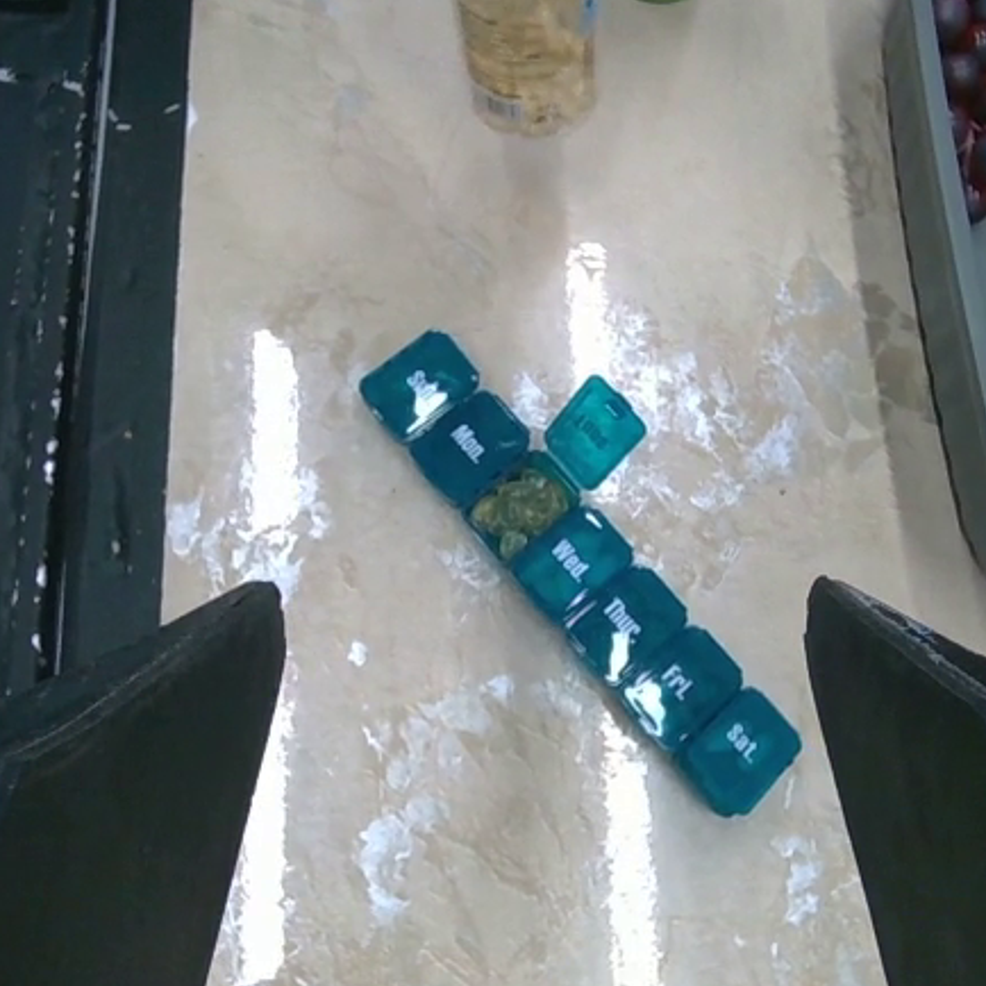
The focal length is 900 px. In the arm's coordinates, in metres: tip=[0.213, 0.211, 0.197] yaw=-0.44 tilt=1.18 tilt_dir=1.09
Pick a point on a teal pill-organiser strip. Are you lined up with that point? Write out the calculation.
Teal pill-organiser strip: at (673, 678)
Spot straight below the gripper: (505, 694)
Error right in the image ≈ 0.057 m
Error up in the image ≈ 0.004 m
Image right, in the arm's axes = (cos(yaw), sin(yaw)) = (cos(-0.44), sin(-0.44)) = (0.905, -0.426)
Image up, in the arm's axes = (-sin(yaw), cos(yaw)) = (0.426, 0.905)
Move = error right × image right + error up × image up = 0.057 × (0.905, -0.426) + 0.004 × (0.426, 0.905) = (0.053, -0.021) m
New position = tip + move = (0.213, 0.211) + (0.053, -0.021) = (0.266, 0.190) m
Length of the move = √(0.053² + (-0.021)²) = 0.057 m
Lined up (within 0.02 m)? 0.057 ≥ 0.02, so no
